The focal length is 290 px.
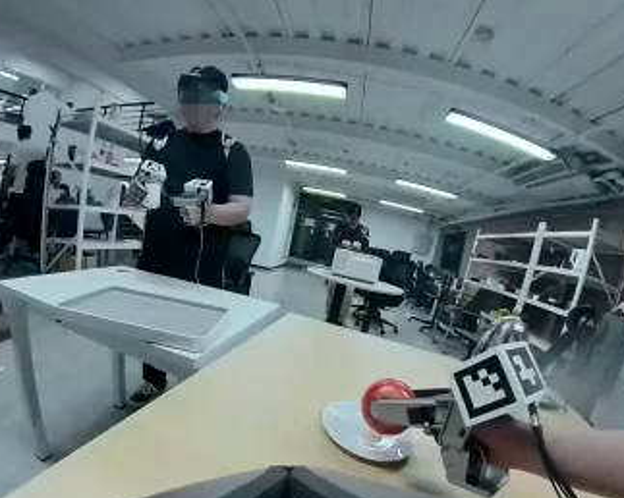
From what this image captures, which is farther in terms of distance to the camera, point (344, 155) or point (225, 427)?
point (344, 155)

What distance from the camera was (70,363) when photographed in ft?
4.719

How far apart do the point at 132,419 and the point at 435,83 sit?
326.6cm

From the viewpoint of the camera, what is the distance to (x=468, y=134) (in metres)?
3.691

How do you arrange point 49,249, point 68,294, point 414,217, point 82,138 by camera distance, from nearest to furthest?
1. point 68,294
2. point 49,249
3. point 82,138
4. point 414,217

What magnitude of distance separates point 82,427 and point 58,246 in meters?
2.349

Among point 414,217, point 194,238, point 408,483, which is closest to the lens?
point 408,483

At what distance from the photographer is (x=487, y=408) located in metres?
0.235

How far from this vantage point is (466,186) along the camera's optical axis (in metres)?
5.392

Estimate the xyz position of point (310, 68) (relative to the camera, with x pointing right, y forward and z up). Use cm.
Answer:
(0.8, 294.5, 187.7)

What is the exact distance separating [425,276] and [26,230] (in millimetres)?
5940

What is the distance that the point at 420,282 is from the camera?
5.314 meters

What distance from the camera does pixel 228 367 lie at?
0.514 m

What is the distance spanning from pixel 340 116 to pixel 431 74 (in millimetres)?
1966

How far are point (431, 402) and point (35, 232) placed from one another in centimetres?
370.2

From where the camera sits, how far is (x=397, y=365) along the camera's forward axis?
28.25 inches

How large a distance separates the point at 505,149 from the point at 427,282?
2568mm

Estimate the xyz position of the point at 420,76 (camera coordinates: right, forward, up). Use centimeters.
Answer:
(96.1, 251.2, 157.4)

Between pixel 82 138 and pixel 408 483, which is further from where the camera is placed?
pixel 82 138

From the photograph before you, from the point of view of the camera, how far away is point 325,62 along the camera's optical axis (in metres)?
2.679

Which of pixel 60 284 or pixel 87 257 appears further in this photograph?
pixel 87 257

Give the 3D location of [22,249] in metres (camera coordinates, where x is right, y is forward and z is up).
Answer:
(-3.127, 2.369, 0.198)

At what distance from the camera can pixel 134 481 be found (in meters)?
0.206
